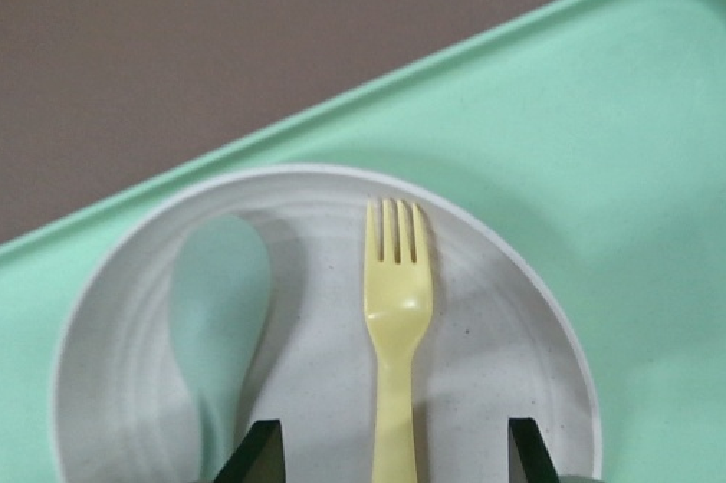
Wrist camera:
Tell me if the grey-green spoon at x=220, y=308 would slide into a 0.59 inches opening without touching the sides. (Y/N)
N
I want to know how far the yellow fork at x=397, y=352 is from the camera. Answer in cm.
About 20.4 centimetres
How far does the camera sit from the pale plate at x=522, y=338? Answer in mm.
About 202 millimetres
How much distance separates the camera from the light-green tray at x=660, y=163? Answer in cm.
About 19.6 centimetres
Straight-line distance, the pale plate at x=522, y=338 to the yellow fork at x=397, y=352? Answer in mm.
About 46 millimetres
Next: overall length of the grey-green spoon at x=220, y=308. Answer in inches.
About 3.1 inches
